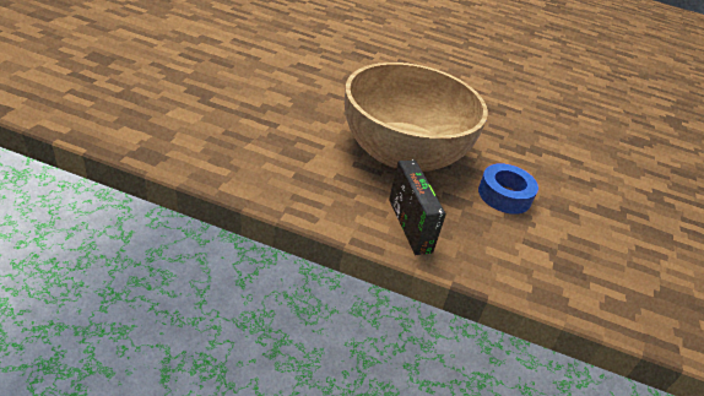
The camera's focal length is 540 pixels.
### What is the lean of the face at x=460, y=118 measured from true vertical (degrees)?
22°

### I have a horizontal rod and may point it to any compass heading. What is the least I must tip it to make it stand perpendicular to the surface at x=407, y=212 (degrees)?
0°

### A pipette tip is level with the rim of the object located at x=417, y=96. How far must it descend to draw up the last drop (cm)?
5.6 cm

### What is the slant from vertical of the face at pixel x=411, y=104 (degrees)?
34°

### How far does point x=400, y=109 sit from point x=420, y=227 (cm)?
19.9 cm

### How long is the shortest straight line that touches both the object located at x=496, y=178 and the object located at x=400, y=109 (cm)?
2.4 cm

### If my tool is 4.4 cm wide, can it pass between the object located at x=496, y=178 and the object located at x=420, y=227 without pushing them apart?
yep

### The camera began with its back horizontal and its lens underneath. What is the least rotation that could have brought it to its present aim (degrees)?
50°

